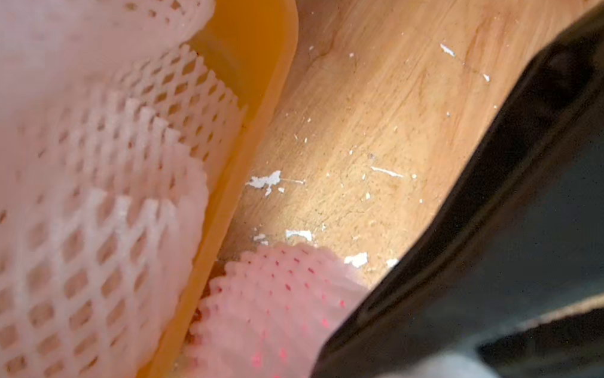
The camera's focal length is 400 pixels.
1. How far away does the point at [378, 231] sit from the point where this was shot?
21.0 centimetres, roughly.
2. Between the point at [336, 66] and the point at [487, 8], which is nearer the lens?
The point at [336, 66] is the nearer one.
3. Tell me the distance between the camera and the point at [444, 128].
The depth is 23.9 centimetres.
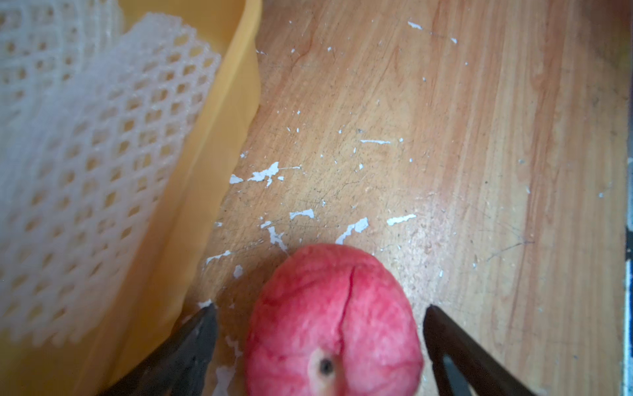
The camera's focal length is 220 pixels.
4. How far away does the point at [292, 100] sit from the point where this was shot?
15.3 centimetres, roughly.
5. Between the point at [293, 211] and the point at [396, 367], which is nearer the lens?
The point at [396, 367] is the nearer one.
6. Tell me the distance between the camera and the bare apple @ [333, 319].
The depth is 6.6 centimetres.
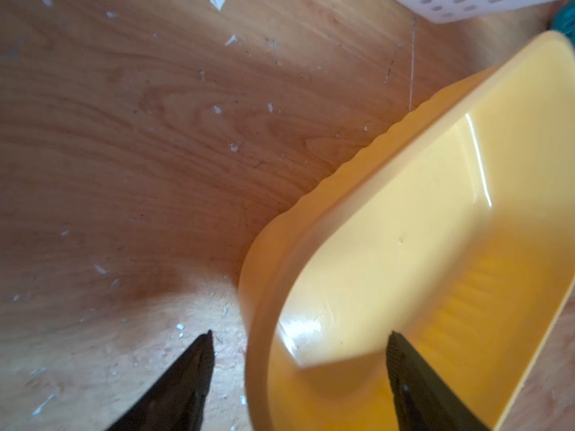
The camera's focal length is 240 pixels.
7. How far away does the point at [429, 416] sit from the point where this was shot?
6.5 centimetres, roughly.
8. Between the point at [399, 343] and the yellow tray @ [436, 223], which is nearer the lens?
The point at [399, 343] is the nearer one.
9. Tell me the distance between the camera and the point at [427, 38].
The depth is 16.4 centimetres.
